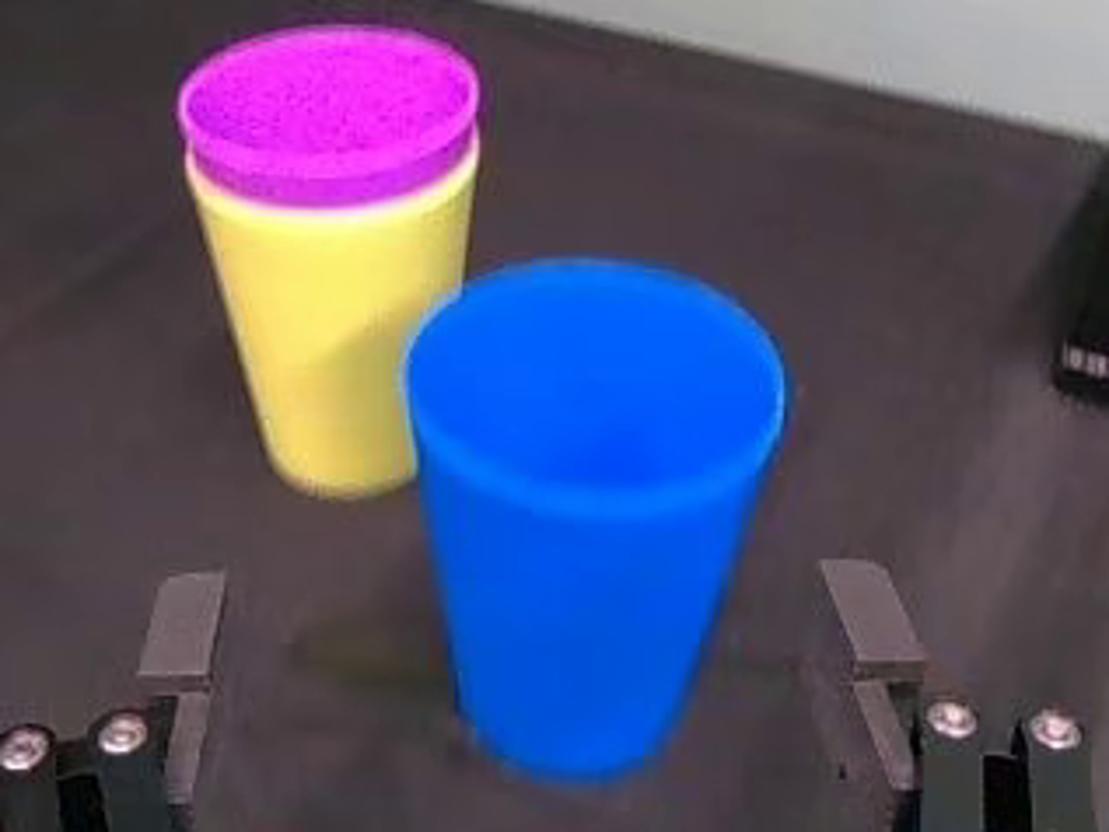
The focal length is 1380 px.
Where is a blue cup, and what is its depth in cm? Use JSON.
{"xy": [596, 508], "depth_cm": 20.5}
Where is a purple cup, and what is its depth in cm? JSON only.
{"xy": [327, 113], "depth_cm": 31.6}
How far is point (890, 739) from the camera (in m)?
0.159
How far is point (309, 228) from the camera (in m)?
0.272
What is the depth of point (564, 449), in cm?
27.6
